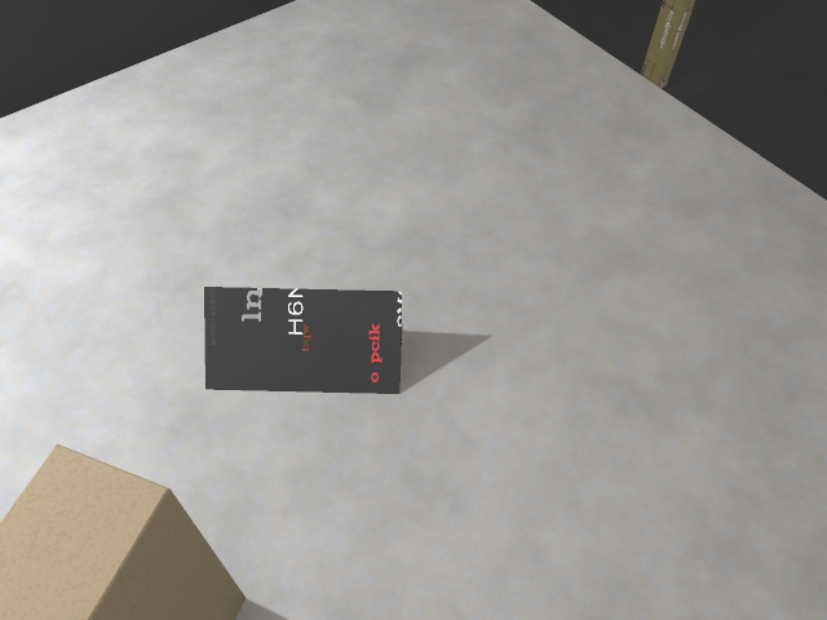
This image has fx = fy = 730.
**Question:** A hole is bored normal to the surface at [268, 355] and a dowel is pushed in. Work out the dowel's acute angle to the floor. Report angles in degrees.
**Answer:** 47

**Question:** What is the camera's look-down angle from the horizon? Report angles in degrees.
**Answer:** 55

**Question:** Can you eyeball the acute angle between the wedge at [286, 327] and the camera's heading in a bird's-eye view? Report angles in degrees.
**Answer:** 89

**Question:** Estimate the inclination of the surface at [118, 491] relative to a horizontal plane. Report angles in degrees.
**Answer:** 0

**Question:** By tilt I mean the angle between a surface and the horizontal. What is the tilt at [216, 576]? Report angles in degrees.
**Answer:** 90

